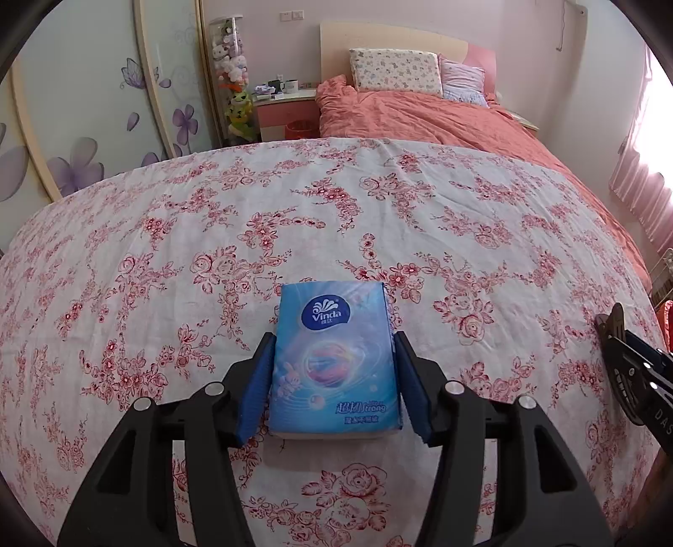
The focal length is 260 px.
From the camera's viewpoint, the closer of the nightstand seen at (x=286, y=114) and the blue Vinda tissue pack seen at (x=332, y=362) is the blue Vinda tissue pack.
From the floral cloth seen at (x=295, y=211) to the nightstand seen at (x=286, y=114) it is 67.0 inches.
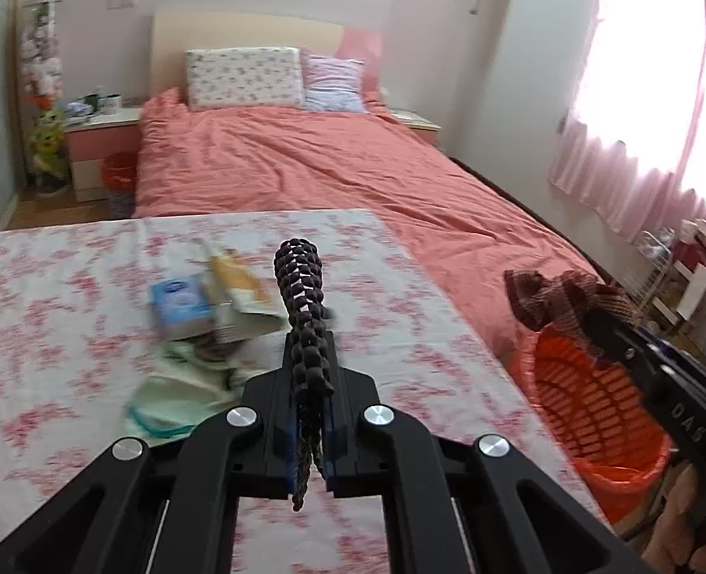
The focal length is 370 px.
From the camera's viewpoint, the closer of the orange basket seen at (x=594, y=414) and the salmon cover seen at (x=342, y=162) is the orange basket.
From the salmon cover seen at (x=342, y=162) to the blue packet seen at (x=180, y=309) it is 50.3 inches.
